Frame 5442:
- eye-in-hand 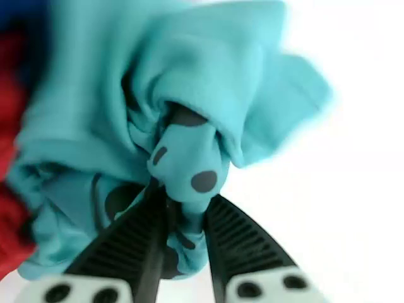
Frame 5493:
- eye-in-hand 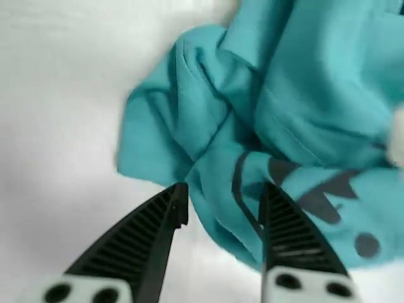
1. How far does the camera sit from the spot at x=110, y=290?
roughly 7.4 centimetres
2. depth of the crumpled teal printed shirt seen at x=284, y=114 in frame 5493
roughly 13.7 centimetres
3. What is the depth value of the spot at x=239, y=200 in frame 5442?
roughly 20.3 centimetres
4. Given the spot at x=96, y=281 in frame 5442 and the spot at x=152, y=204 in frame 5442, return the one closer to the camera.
the spot at x=96, y=281 in frame 5442
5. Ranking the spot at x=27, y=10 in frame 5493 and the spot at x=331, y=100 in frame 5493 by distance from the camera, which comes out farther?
the spot at x=27, y=10 in frame 5493
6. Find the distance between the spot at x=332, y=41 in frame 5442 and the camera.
roughly 16.7 centimetres
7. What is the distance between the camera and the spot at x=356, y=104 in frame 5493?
roughly 12.4 centimetres
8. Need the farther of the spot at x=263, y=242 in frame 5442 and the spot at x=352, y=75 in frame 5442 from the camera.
the spot at x=352, y=75 in frame 5442
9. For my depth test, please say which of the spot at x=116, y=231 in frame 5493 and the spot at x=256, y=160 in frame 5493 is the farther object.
the spot at x=256, y=160 in frame 5493
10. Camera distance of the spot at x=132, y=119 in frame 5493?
roughly 17.3 centimetres
